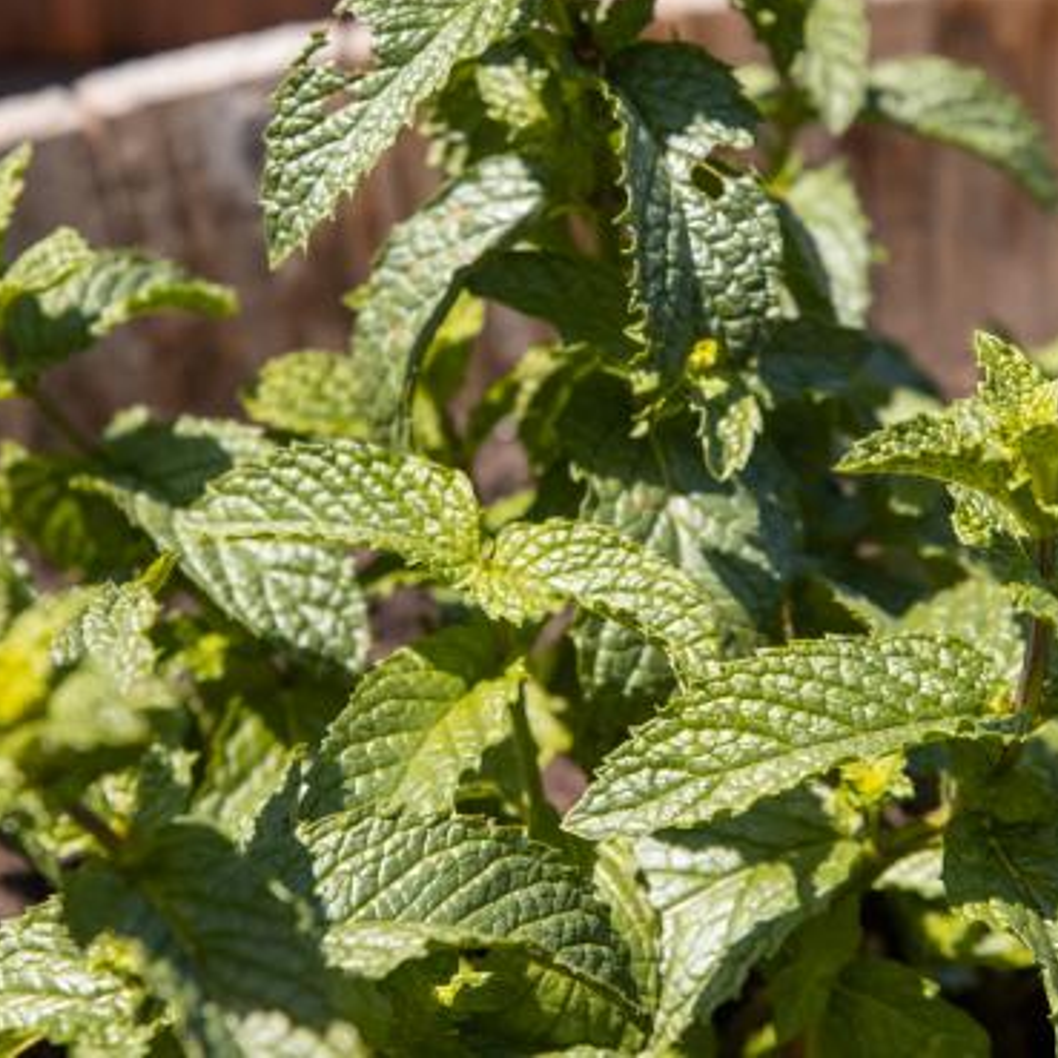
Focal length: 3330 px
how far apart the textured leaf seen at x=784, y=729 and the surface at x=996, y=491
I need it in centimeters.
4.3cm
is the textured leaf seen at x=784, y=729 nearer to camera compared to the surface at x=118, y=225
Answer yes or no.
Yes
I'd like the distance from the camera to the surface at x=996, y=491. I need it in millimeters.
438mm
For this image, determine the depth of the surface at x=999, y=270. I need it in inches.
28.8in
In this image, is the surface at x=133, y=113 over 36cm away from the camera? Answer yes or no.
Yes
